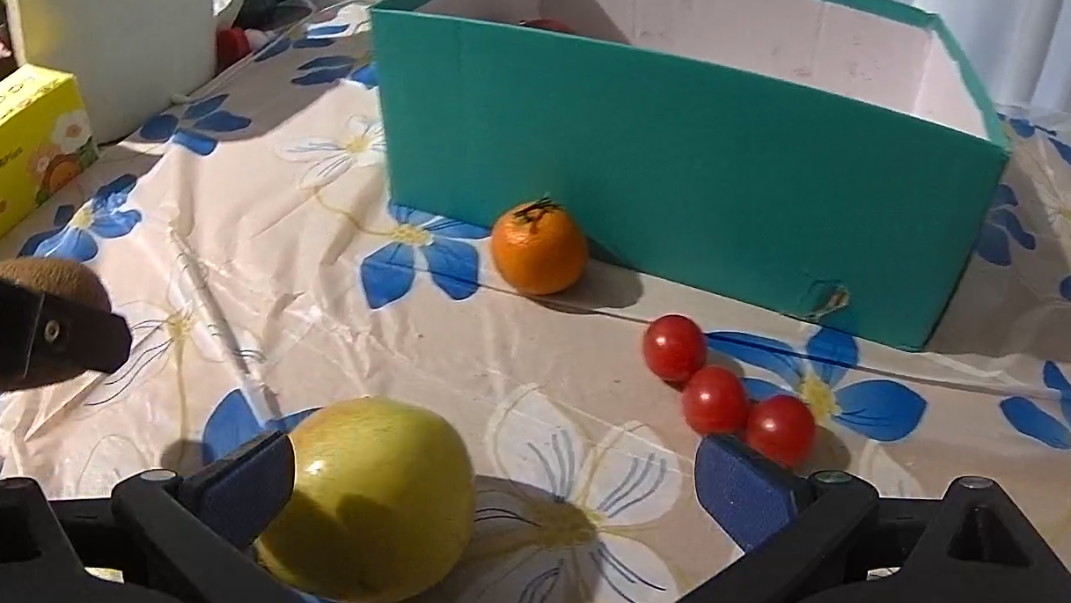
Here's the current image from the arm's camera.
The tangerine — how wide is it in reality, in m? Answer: 0.039 metres
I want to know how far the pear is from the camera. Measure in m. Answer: 0.161 metres
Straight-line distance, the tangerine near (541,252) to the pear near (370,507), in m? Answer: 0.140 metres
